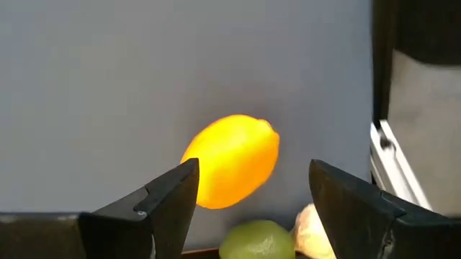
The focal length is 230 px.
Input: wrist camera vertical offset from the gripper's centerline to the garlic bulb at pixel (315, 232)
Output: down: 70 mm
Input: wrist camera vertical offset from the gripper's centerline to the green fruit at pixel (258, 239)
Output: down: 82 mm
Input: After a 20 mm push forward along its pointing axis, is the end effector still shy of the garlic bulb at pixel (315, 232)?
Output: yes
Input: The garlic bulb at pixel (315, 232) right of the gripper?
Output: yes
Input: how far do I still have to push forward to be even with the green fruit at pixel (258, 239)
Output: 42 mm
Input: What's the forward offset of the lemon at pixel (233, 160) from the fingertips along the tool axis?
Output: 21 mm
Input: What's the lateral misalignment of the lemon at pixel (233, 160) relative to the jaws?
Output: left: 10 mm
